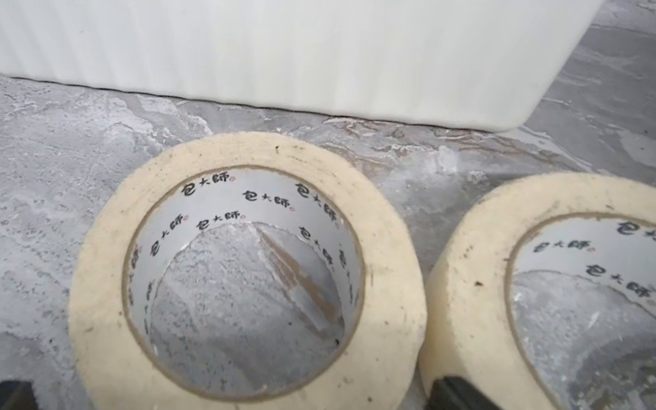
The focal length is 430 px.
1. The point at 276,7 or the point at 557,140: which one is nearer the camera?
The point at 276,7
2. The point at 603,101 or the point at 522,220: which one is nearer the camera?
The point at 522,220
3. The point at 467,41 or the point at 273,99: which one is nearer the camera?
The point at 467,41
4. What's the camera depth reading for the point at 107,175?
7.8 in
